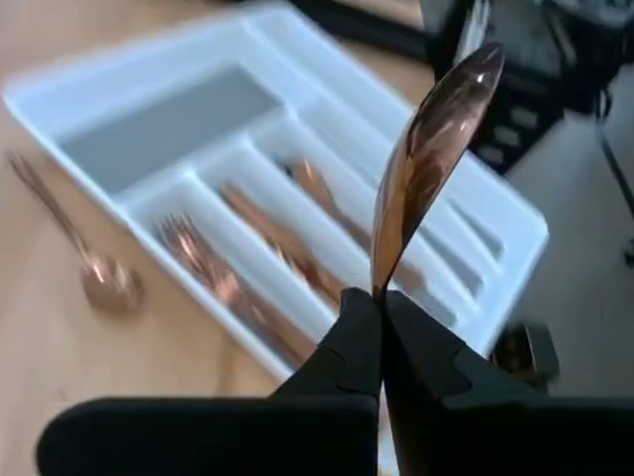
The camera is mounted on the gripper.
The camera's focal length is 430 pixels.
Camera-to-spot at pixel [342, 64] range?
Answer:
About 0.462 m.
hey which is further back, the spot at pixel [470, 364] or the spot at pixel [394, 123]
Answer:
The spot at pixel [394, 123] lies farther out.
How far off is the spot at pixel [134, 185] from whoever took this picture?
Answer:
It's 0.360 m away.
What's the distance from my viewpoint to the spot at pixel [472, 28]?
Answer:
Looks like 0.532 m.
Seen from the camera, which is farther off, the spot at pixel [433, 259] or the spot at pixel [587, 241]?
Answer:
The farther one is the spot at pixel [587, 241].
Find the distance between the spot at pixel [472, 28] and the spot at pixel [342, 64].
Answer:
Close to 0.200 m.
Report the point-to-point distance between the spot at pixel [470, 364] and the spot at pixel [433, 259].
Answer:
Around 0.322 m, point to point.
